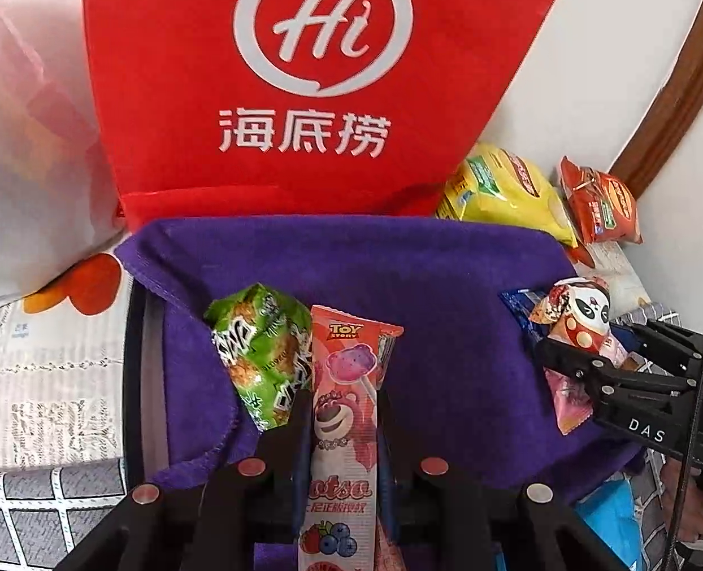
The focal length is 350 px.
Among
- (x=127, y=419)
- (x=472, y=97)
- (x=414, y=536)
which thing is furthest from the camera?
(x=472, y=97)

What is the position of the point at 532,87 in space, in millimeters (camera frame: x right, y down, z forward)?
(212, -236, 319)

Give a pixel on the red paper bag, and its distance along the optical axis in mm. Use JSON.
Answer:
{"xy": [324, 61], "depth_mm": 145}

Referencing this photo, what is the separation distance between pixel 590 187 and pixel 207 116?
0.46 m

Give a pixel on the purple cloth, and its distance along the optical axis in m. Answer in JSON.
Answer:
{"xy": [448, 282], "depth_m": 0.252}

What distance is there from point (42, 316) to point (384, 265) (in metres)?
0.24

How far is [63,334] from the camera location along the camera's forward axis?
0.525 feet

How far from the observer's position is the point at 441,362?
21.1 centimetres

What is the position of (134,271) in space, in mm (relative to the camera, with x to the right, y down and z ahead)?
(-115, -9, 159)

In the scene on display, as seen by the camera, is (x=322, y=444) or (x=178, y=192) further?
(x=178, y=192)

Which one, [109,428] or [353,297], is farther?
[353,297]

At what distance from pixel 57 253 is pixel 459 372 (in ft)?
0.91

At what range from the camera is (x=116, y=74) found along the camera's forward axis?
11.3 centimetres

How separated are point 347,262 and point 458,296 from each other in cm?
8.5

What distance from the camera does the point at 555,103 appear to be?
0.34m

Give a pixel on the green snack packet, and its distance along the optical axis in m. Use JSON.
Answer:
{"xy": [262, 355], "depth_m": 0.147}

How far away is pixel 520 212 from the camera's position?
0.29 meters

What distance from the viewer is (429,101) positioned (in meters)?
0.17

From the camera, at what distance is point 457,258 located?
0.26 meters

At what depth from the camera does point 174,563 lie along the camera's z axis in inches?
1.97
